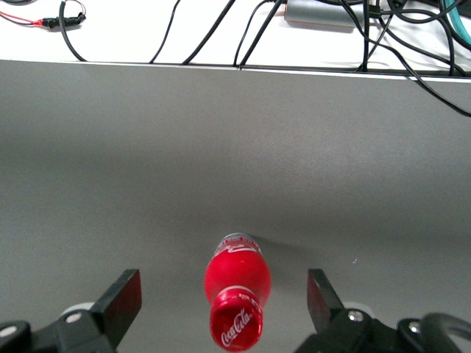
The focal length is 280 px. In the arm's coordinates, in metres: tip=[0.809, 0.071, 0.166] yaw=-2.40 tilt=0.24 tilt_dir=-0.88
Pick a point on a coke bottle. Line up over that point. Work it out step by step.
Coke bottle: pixel (238, 279)
Where the gripper would land: (225, 256)
Error right in the picture ≈ 0.010 m
Error up in the picture ≈ -0.012 m
Picture right, in the arm's axes = (cos(yaw), sin(yaw)) = (cos(-2.40), sin(-2.40)) = (-0.737, -0.675)
Picture up, in the arm's axes = (-sin(yaw), cos(yaw)) = (0.675, -0.737)
Move = error right · picture right + error up · picture up = 0.010 · (-0.737, -0.675) + (-0.012) · (0.675, -0.737) = (-0.015, 0.002) m
New position = tip + move = (0.809, 0.071) + (-0.015, 0.002) = (0.794, 0.073) m
Distance to move = √((-0.015)² + 0.002²) = 0.015 m
Lined up before moving (within 0.02 m)? 0.015 < 0.02, so yes
